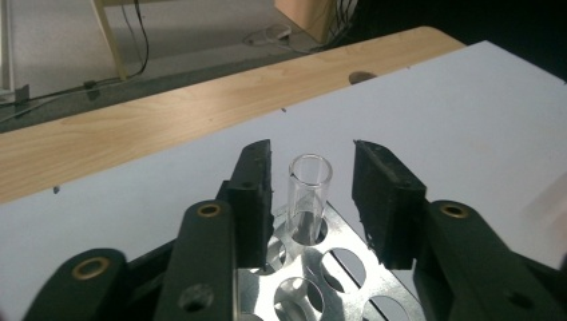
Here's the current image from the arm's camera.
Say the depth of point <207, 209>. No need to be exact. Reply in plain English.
From the lens, point <207, 209> is about 73 millimetres away.

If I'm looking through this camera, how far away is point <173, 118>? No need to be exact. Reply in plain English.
The image puts point <173, 118> at a depth of 299 millimetres.

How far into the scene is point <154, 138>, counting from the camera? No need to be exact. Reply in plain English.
From where the picture was taken, point <154, 138> is about 278 millimetres away.

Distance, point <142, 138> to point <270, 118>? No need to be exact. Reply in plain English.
The 3D distance between point <142, 138> and point <270, 118> comes to 124 millimetres.

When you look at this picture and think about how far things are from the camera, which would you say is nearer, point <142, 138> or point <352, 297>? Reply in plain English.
Between point <142, 138> and point <352, 297>, the lens is nearest to point <352, 297>.

